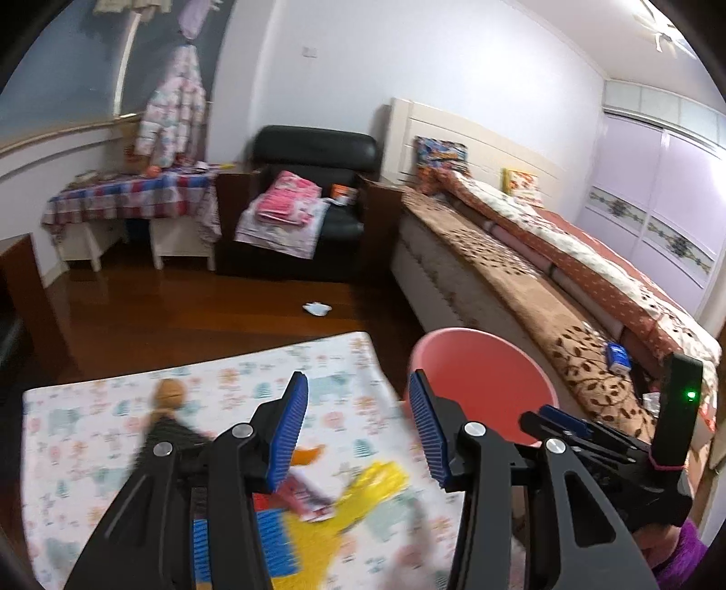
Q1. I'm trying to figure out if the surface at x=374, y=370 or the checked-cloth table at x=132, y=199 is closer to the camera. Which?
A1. surface at x=374, y=370

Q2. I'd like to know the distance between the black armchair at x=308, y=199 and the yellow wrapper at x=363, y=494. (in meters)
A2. 1.293

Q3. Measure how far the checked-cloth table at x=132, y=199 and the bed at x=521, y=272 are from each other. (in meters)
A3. 1.711

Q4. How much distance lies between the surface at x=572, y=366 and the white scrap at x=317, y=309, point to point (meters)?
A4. 1.032

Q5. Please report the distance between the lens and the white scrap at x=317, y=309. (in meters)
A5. 1.253

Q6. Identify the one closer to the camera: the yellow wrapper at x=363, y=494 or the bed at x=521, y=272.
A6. yellow wrapper

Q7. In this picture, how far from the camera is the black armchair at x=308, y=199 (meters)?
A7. 1.269

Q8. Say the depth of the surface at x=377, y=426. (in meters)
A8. 0.289

